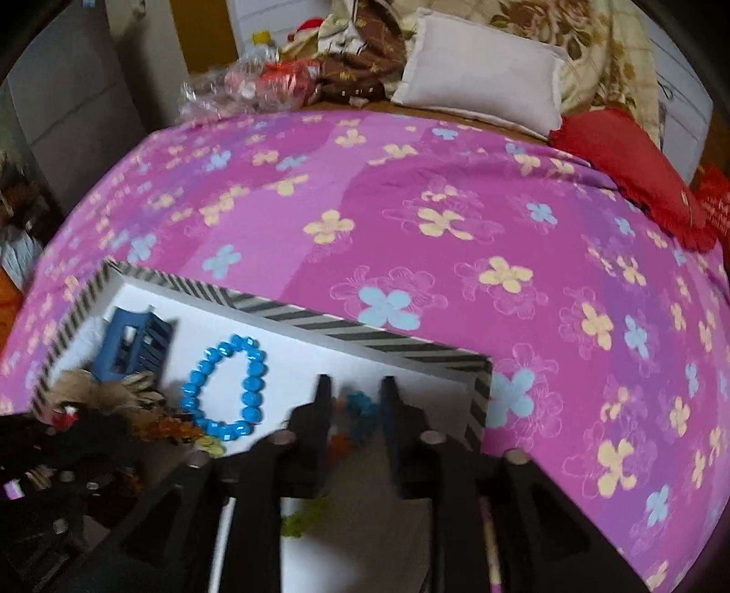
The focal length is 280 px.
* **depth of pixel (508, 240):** 20 centimetres
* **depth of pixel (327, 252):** 21 centimetres
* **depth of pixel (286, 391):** 15 centimetres
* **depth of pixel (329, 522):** 11 centimetres
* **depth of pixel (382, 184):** 25 centimetres
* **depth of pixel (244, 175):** 31 centimetres
